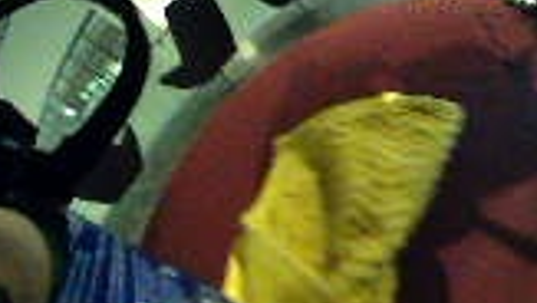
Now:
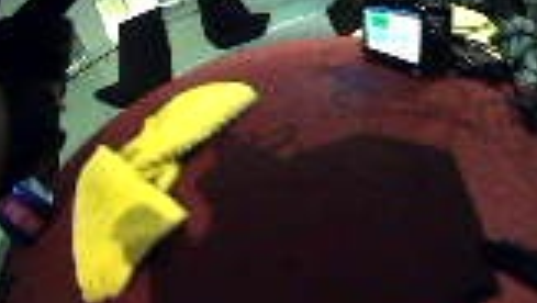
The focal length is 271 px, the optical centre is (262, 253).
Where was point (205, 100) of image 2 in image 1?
[395, 129]
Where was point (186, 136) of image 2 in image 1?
[393, 209]
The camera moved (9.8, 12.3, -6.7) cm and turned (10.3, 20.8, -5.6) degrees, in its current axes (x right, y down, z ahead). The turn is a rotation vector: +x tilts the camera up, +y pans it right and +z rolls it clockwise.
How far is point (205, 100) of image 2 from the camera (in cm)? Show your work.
In image 1: (395, 129)
Lens distortion: too large to triangulate
Depth by eye ≈ 26.8 cm
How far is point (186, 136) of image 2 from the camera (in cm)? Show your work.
In image 1: (393, 209)
Lens distortion: too large to triangulate
Depth by eye ≈ 24.5 cm
